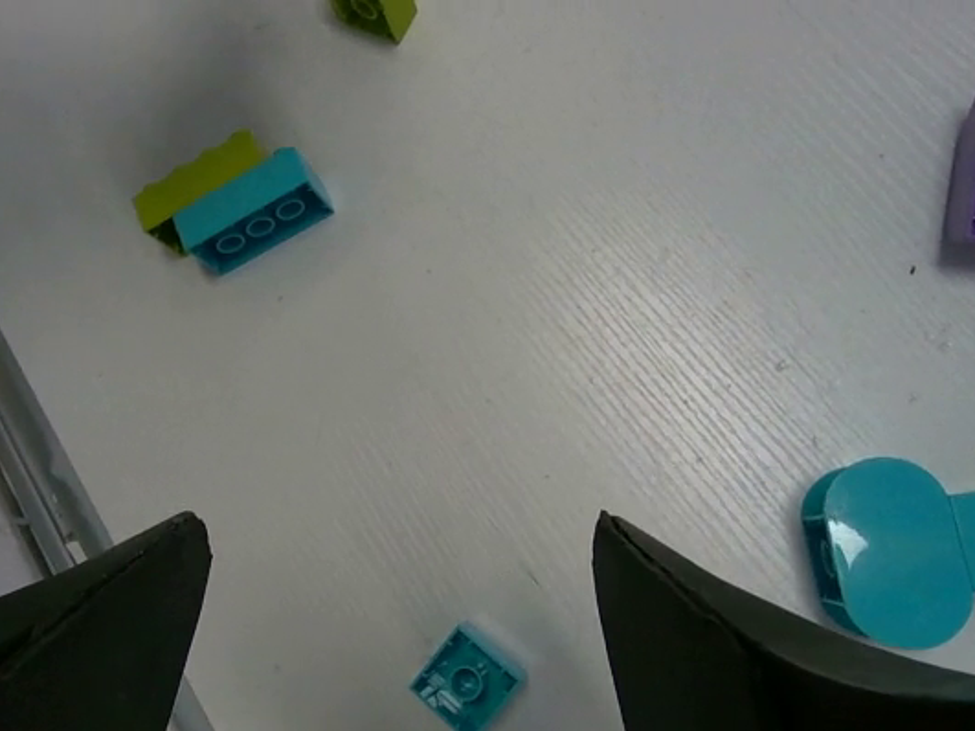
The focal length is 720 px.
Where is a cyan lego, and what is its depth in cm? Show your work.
Pixel: (469, 680)
Edge pixels: (439, 715), (497, 648)
Apparent span = sqrt((497 - 439)^2 + (715 - 648)^2) = 89 px
True span: about 3.4 cm
Distance = focal length * true span / apparent span = 720 * 3.4 / 89 = 27.5 cm
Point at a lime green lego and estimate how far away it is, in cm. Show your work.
Pixel: (228, 160)
Edge pixels: (152, 233), (240, 130)
Apparent span = sqrt((240 - 152)^2 + (233 - 130)^2) = 135 px
True span: about 6.1 cm
Distance = focal length * true span / apparent span = 720 * 6.1 / 135 = 32.5 cm
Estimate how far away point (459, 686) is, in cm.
27.6
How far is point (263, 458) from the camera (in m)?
0.33
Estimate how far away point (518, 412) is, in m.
0.30
